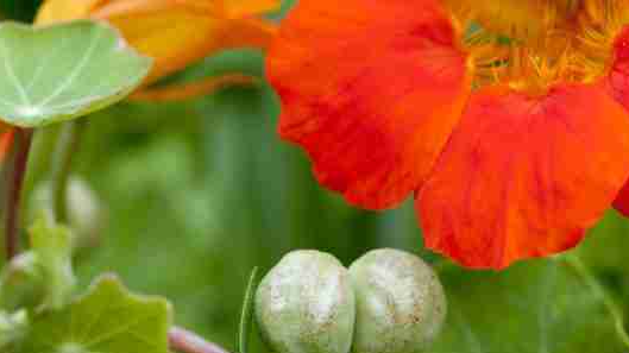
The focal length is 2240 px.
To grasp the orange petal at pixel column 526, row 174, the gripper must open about 0.022m.
